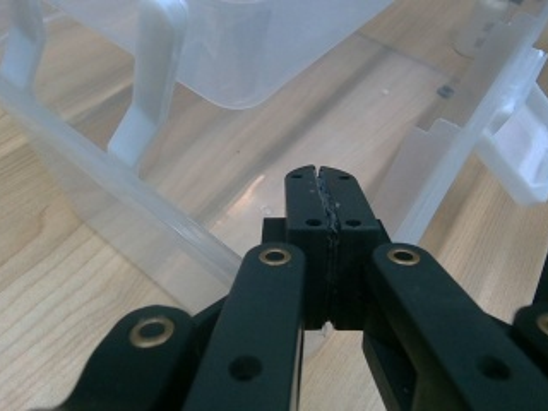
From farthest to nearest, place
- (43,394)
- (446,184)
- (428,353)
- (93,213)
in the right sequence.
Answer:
1. (93,213)
2. (43,394)
3. (446,184)
4. (428,353)

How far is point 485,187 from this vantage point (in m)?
0.260

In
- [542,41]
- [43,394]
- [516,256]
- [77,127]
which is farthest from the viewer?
[542,41]

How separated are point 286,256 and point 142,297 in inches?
5.52

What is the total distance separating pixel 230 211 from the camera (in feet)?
0.754

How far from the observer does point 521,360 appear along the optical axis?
0.049m

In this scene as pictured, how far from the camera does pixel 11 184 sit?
22.8 centimetres

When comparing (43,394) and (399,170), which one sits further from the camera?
(399,170)

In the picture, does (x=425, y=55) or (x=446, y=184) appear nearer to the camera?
(x=446, y=184)

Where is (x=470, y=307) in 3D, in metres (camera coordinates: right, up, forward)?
(0.033, -0.017, 0.061)

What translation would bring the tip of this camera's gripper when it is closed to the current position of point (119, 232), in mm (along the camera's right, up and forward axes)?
(-94, -12, 83)

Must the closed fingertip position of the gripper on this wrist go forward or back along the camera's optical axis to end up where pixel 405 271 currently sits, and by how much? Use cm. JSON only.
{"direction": "back", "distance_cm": 3.9}

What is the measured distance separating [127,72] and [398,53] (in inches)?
9.62

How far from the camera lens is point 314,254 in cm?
8.7

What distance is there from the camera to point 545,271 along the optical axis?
0.863ft

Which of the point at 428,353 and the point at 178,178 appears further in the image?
the point at 178,178

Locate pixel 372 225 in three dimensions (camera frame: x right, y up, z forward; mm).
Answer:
(24, -5, 88)

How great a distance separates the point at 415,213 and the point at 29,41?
0.158 meters

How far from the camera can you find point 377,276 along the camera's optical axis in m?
0.074

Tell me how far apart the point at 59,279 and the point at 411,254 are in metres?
0.187

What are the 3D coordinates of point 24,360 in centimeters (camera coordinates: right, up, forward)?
(-11.4, -7.1, 17.4)

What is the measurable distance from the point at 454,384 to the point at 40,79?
33.1cm

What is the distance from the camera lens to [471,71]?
13.67 inches

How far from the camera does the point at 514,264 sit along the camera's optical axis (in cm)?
22.5

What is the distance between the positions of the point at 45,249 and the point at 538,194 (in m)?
0.253

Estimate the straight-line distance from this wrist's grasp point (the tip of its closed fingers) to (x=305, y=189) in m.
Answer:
0.009

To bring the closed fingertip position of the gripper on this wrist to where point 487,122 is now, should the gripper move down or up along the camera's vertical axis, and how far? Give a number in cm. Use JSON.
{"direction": "up", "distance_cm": 3.7}
